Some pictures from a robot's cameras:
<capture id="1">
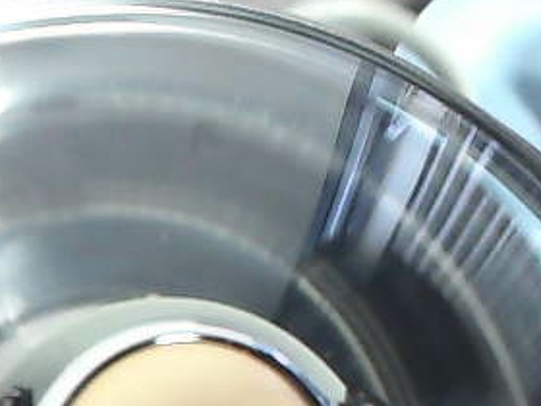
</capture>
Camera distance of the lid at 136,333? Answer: It's roughly 112 mm from the lens.
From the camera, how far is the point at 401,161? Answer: I'd estimate 187 mm.
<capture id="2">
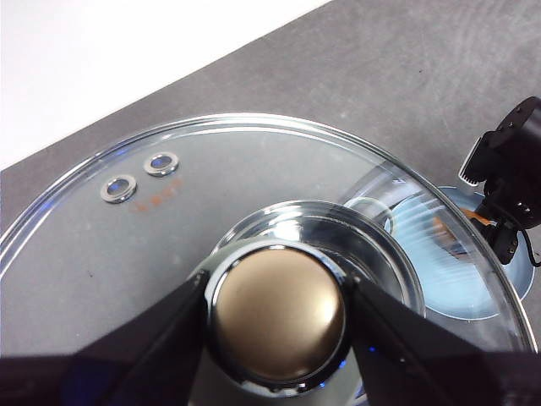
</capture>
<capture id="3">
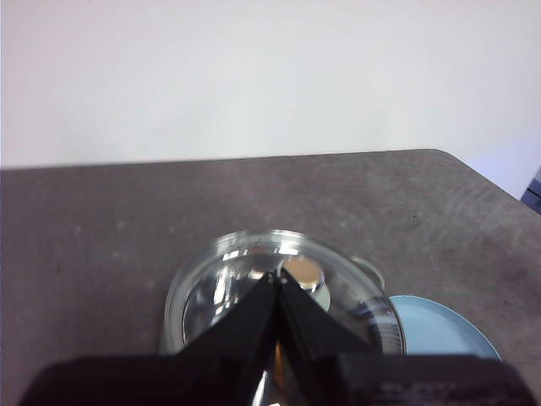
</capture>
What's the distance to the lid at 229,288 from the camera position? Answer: About 450 mm.
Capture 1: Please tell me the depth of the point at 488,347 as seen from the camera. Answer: Around 180 mm.
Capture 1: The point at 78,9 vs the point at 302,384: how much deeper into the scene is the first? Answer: It's 70 mm deeper.
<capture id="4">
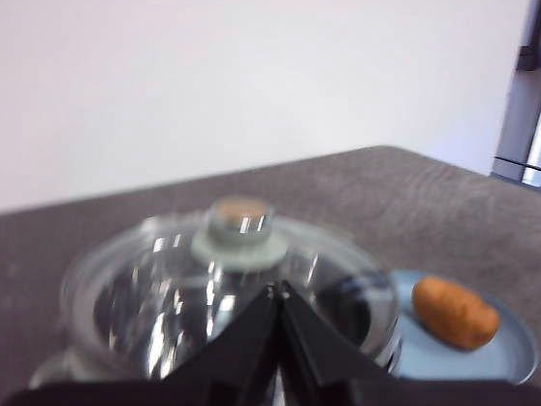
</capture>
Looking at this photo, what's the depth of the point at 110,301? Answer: Roughly 334 mm from the viewpoint.
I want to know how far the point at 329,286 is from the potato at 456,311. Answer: The distance is about 174 mm.
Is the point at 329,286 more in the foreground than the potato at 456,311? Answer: Yes
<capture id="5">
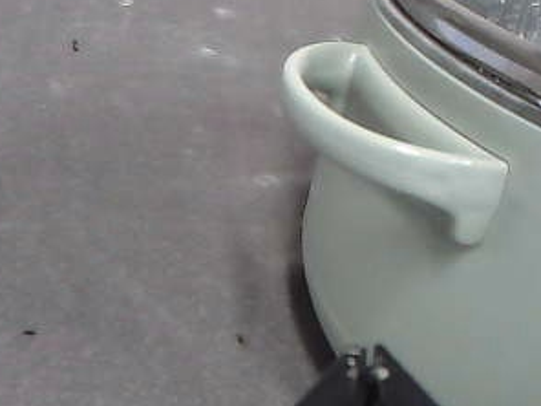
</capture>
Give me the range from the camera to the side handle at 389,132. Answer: The depth is 229 mm.
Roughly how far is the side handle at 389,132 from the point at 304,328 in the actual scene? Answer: Around 116 mm, point to point.
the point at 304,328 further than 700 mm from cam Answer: No
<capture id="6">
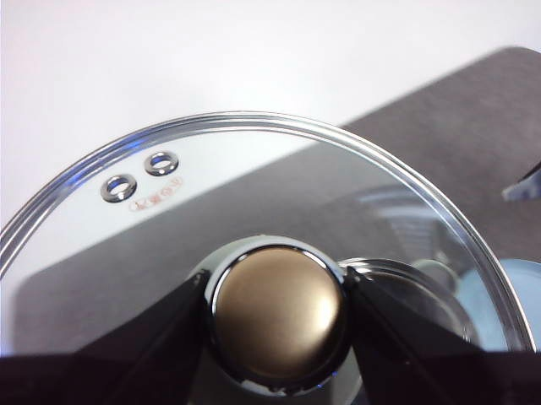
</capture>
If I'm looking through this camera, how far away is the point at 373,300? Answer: Roughly 104 mm.
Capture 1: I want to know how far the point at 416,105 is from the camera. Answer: It's roughly 187 mm from the lens.
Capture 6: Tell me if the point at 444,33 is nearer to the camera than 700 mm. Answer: No
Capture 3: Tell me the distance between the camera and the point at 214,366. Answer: Looks like 55 mm.
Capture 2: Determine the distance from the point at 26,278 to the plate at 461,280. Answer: Approximately 189 mm.
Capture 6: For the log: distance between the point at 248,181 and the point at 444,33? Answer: 968 mm or so.
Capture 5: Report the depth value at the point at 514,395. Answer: About 221 mm.
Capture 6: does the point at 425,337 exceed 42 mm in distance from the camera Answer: Yes
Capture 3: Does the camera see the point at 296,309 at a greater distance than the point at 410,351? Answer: No
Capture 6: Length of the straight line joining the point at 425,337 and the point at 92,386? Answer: Close to 67 mm.
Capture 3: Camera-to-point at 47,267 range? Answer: I'd say 549 mm.
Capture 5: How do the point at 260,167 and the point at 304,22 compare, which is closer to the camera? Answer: The point at 260,167 is closest.
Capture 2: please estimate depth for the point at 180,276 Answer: Roughly 168 mm.
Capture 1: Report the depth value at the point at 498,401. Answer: Roughly 178 mm from the viewpoint.
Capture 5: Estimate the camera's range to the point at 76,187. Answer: 380 mm or so.
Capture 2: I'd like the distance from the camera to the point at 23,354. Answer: 156 mm.
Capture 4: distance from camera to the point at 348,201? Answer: Estimated at 858 mm.
